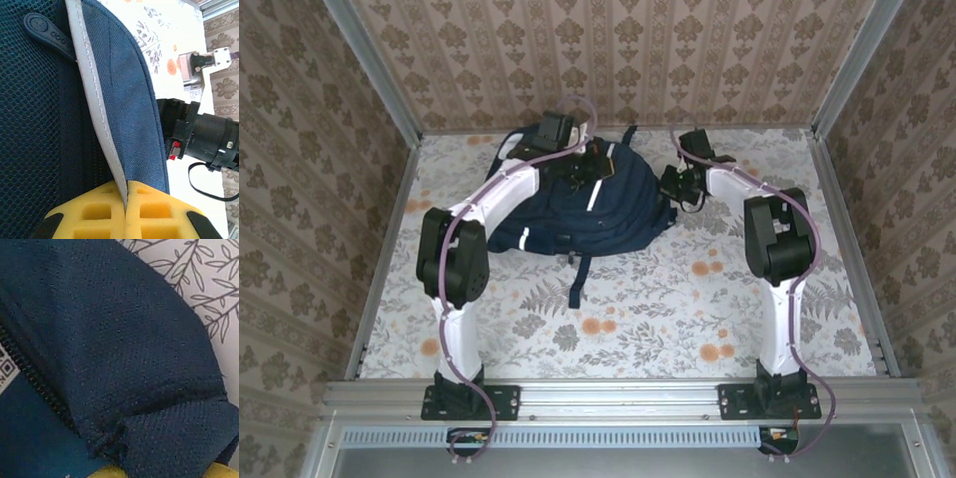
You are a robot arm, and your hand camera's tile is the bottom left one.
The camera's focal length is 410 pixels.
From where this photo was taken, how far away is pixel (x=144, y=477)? Around 75 mm.
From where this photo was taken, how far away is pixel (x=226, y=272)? Around 105 mm.
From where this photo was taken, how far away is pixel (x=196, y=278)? Around 110 mm.
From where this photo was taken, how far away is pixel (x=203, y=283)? Around 109 mm.
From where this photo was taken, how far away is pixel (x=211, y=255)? Around 107 mm.
